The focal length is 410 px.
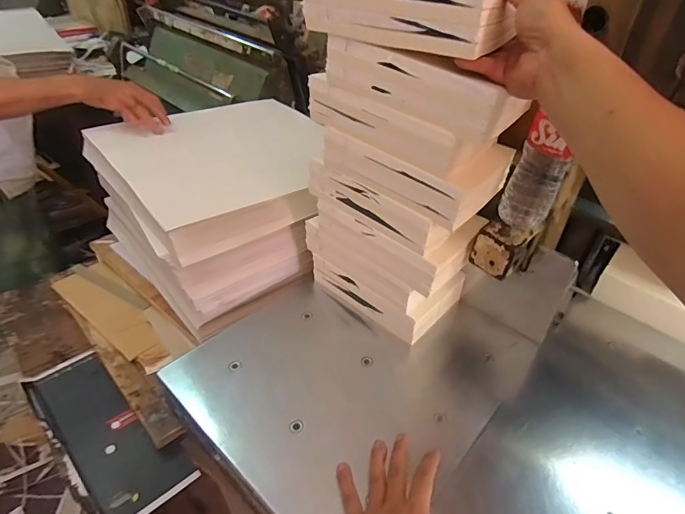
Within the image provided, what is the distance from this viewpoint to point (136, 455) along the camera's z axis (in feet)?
2.070

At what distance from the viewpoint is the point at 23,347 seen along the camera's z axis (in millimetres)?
753

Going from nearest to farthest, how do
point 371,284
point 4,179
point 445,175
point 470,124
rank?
point 470,124
point 445,175
point 371,284
point 4,179

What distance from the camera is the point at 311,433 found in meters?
0.534

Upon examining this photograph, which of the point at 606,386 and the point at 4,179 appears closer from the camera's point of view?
the point at 606,386

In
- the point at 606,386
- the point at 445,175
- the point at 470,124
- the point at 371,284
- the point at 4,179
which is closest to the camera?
the point at 470,124

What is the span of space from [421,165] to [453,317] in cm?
35.9

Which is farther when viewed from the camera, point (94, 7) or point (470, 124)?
point (94, 7)

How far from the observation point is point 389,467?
0.488 m

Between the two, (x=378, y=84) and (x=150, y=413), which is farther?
(x=150, y=413)

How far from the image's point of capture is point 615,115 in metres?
0.285

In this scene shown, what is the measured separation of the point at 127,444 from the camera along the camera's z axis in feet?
2.102

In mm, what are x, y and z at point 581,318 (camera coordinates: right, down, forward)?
(456, 116, 753)

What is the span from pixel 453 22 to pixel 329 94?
0.623 ft

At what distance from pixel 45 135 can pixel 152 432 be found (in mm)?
1440

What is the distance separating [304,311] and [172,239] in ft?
0.742

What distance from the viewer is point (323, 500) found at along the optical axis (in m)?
0.477

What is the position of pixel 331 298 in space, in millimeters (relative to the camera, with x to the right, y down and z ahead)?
(-16, 71, 728)

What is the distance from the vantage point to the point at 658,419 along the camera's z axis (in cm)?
69.1

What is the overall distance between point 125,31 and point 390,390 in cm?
186.8

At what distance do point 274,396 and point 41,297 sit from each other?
55.2cm

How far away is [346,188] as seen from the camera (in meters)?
0.586

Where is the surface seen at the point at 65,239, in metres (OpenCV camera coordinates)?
(-1.070, -0.075, 1.722)
